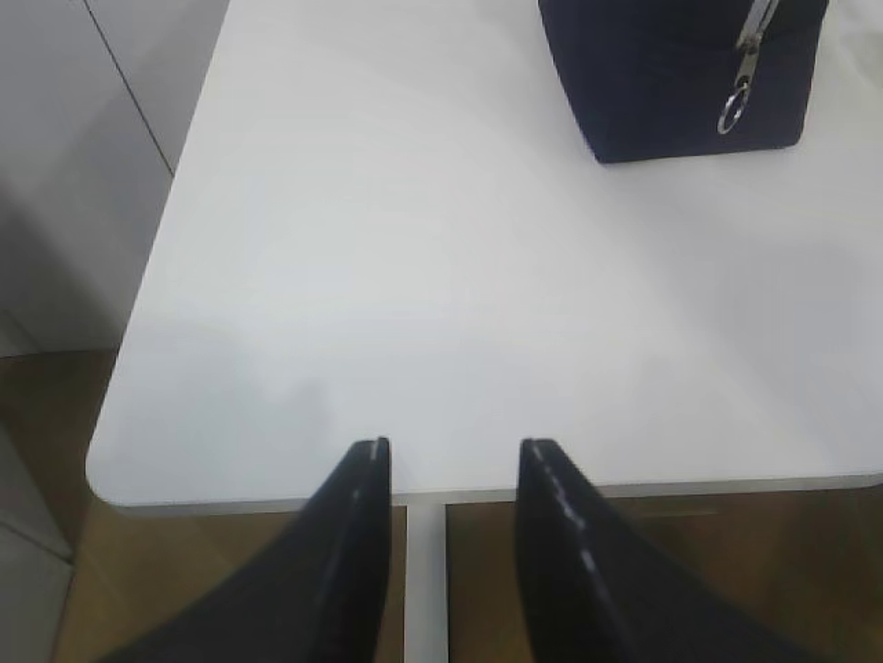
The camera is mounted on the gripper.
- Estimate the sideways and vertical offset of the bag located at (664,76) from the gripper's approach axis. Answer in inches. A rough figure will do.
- 5 inches right, 2 inches up.
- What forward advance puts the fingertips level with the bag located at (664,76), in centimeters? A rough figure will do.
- ~32 centimeters.
